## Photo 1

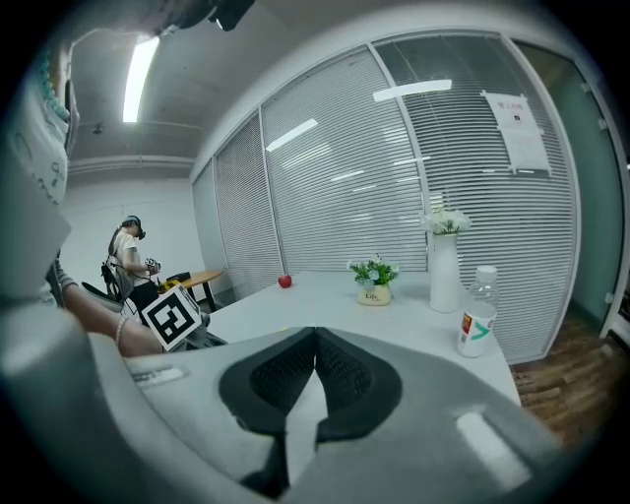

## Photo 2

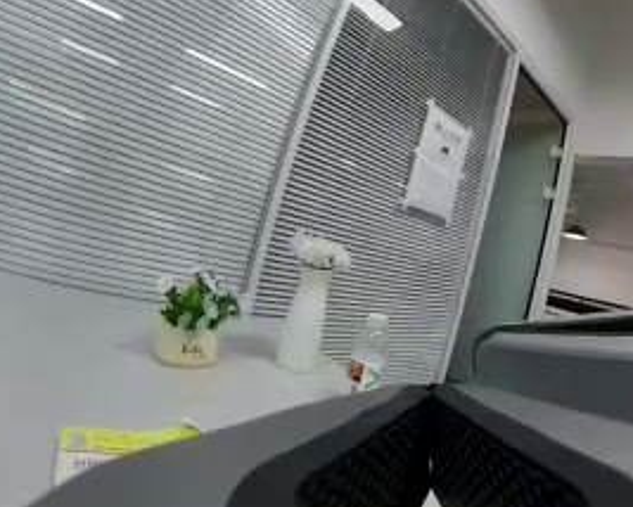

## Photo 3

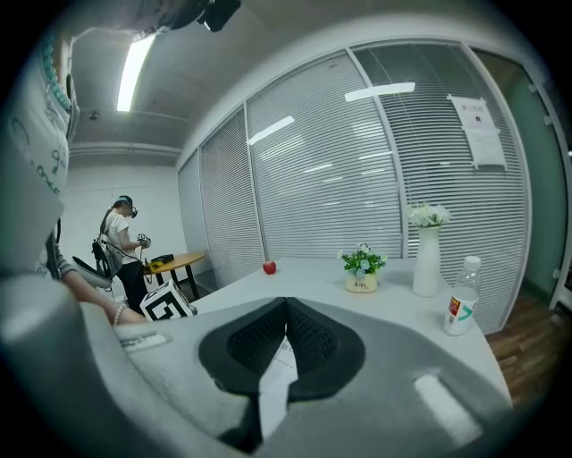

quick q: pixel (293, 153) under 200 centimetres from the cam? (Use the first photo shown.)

yes

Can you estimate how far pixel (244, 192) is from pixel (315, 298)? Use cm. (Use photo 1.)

139.1

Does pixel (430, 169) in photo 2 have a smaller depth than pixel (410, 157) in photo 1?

no

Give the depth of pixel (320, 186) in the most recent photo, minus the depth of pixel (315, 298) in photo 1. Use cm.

25.0

